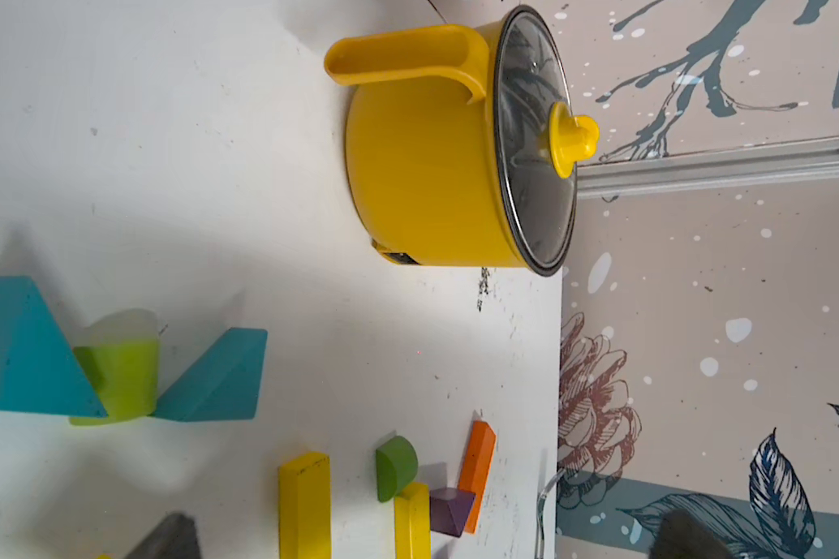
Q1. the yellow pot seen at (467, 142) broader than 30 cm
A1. no

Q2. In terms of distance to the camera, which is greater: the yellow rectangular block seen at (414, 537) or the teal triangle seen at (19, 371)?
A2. It would be the yellow rectangular block.

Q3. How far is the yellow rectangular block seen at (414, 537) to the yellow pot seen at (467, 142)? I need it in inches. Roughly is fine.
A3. Looks like 11 in.

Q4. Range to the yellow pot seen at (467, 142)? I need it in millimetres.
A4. About 324 mm.

